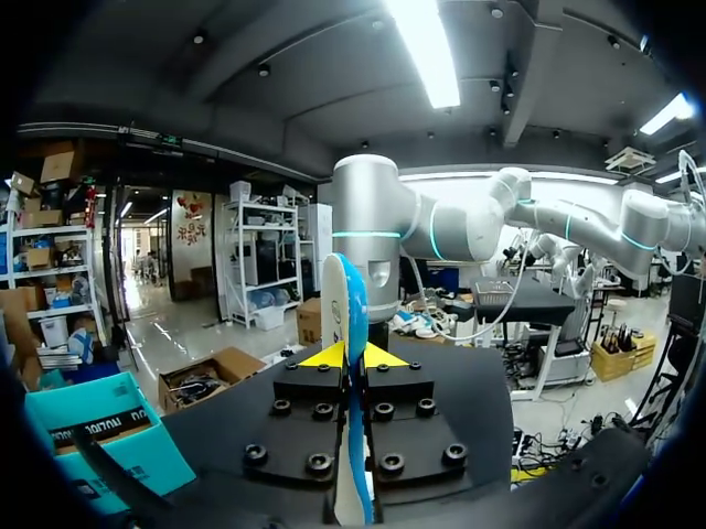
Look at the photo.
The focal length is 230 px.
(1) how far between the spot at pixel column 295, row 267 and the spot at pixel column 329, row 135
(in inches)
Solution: About 109.9 inches.
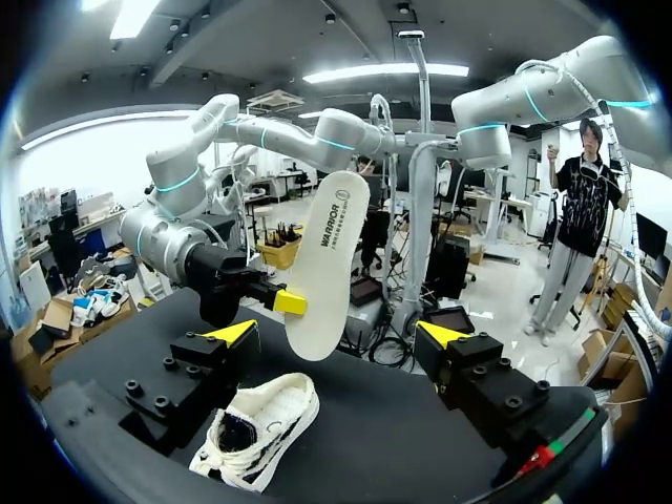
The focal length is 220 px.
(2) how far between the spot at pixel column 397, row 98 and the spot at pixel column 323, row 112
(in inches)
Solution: About 204.4 inches.
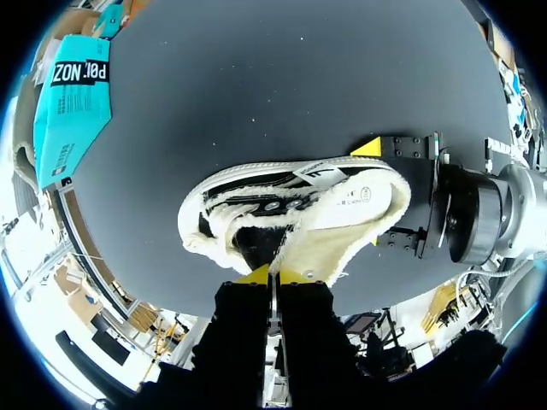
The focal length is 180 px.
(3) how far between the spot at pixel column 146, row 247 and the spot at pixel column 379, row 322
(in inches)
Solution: About 80.6 inches.
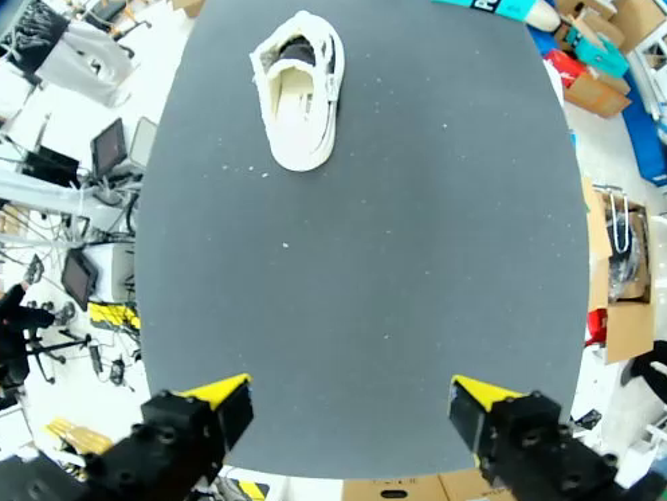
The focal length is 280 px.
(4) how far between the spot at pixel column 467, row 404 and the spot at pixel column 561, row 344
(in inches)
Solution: About 14.4 inches.
